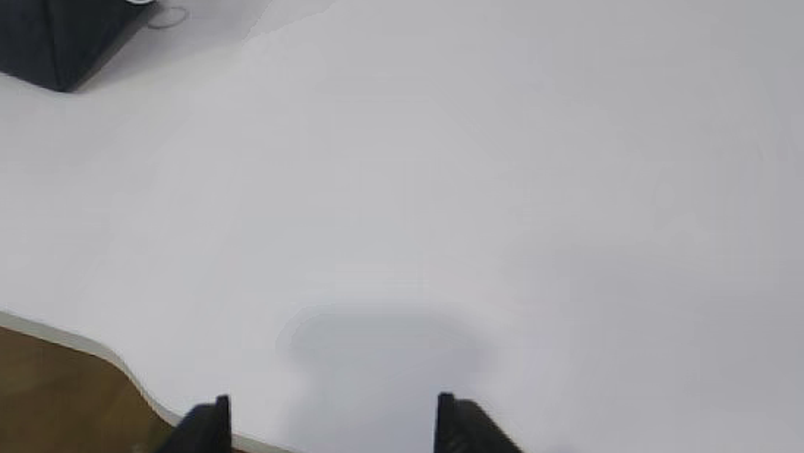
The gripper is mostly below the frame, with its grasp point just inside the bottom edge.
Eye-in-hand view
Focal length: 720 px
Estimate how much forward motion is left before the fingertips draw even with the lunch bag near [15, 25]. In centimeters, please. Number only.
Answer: 37
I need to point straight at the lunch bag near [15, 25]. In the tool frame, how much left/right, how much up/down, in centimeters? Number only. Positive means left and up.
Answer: (18, 4)
